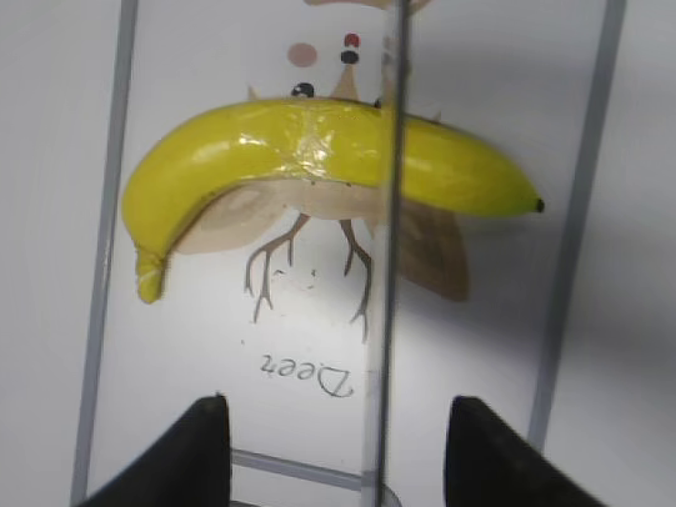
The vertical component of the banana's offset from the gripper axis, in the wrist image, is four centimetres up.
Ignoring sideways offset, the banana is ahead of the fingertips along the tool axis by sixteen centimetres.
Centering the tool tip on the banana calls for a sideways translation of two centimetres to the left.
